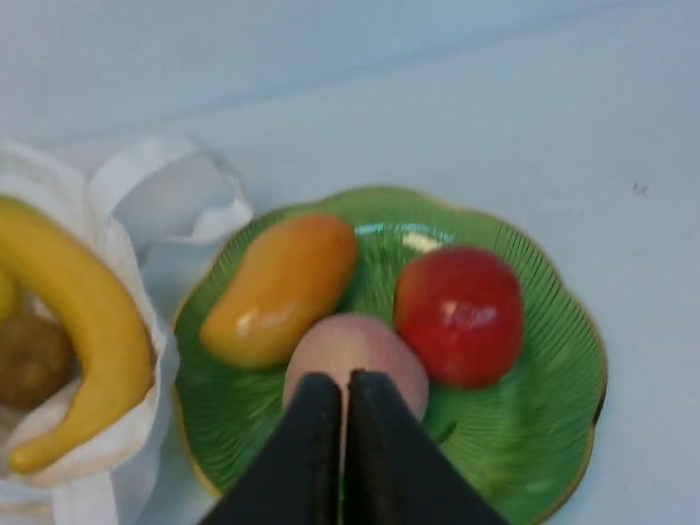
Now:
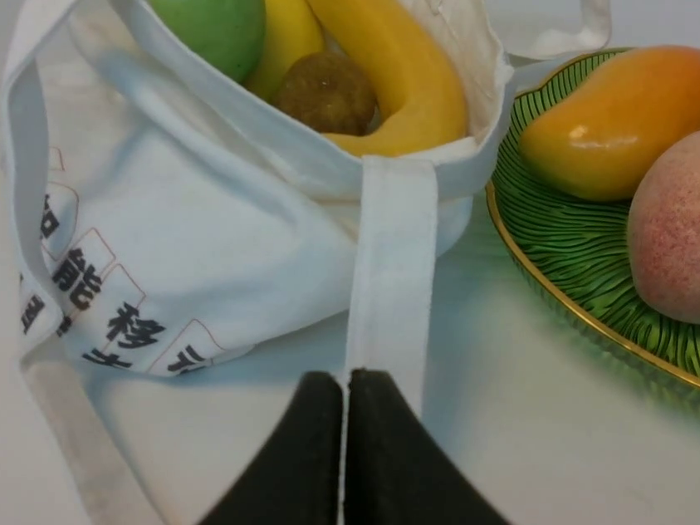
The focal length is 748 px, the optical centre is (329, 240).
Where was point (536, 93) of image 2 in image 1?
[207, 280]
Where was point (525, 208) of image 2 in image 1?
[218, 389]
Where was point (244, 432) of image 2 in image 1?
out of view
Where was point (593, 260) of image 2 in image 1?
[272, 422]
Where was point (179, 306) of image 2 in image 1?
out of view
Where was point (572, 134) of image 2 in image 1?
[239, 324]
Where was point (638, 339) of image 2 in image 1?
hidden
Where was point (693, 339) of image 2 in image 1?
hidden
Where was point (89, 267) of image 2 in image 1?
out of view
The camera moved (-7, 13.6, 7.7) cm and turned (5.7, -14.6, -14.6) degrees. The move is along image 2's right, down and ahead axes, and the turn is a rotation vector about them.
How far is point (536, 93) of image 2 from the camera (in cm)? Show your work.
Same point in image 1: (207, 280)
Lens distortion: small
Without the rotation = (207, 280) rotated by (-5.7, 14.6, 14.6) degrees = (381, 346)
Disparity in y = 346 − 93 = 253 px
Pixels from centre = 346 − 240 = 106 px
Depth = (focal length × move down − pixels from centre × move ahead) / disparity = (748 × 13.6 − 106 × 7.7) / 253 = (10172.8 − 816.2) / 253 = 9356.6 / 253 = 37.0 cm
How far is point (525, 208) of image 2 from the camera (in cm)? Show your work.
Same point in image 1: (218, 389)
Lens distortion: small
Without the rotation = (218, 389) rotated by (-5.7, 14.6, 14.6) degrees = (363, 456)
Disparity in y = 456 − 208 = 248 px
Pixels from centre = 456 − 240 = 216 px
Depth = (focal length × move down − pixels from centre × move ahead) / disparity = (748 × 13.6 − 216 × 7.7) / 248 = (10172.8 − 1663.2) / 248 = 8509.6 / 248 = 34.3 cm
